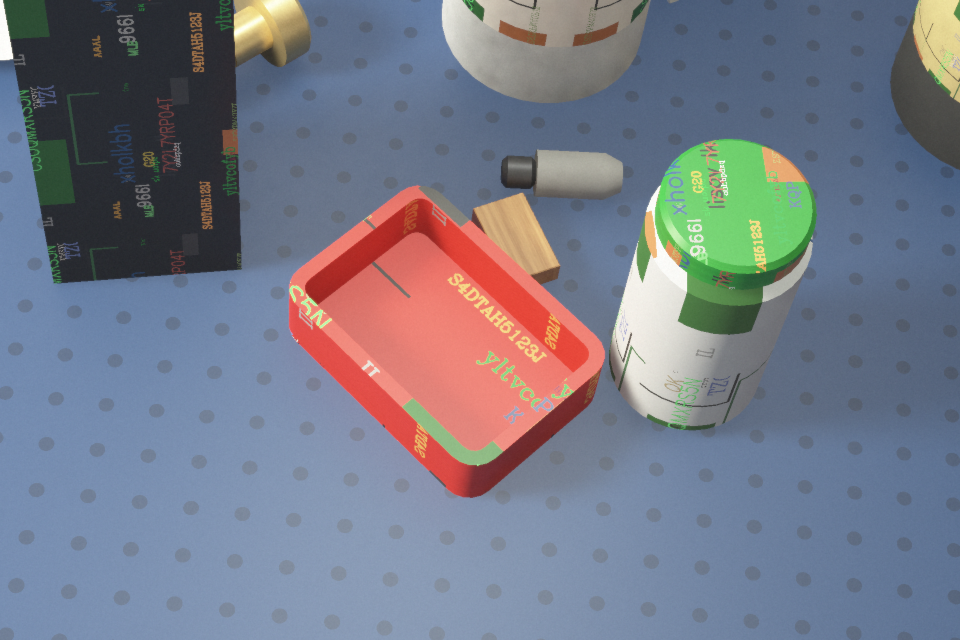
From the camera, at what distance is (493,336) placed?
867 mm

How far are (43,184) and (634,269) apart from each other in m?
0.220

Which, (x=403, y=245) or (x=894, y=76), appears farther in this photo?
(x=894, y=76)

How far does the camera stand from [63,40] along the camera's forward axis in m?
0.729

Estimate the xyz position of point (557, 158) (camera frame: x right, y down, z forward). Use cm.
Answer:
(3.2, -6.6, 89.2)

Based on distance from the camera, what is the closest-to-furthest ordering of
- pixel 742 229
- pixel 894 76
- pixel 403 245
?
pixel 742 229
pixel 403 245
pixel 894 76

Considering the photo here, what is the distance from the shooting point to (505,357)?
863 millimetres

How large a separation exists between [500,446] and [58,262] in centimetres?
19.0

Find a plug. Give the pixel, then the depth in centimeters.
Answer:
[564,174], 89.0 centimeters

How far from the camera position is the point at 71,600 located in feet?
2.630

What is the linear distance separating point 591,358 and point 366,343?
3.60 inches

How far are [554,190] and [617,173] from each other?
27 millimetres

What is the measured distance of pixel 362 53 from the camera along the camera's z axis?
934mm

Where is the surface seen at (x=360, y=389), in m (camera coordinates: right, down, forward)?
(-0.046, 0.027, 0.841)

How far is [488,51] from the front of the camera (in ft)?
2.987

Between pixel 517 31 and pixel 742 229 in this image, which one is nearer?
pixel 742 229

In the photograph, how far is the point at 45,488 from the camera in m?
0.823

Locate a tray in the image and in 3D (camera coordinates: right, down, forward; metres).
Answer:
[444,340], at (-0.014, 0.008, 0.864)

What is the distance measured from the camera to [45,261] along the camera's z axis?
0.871m
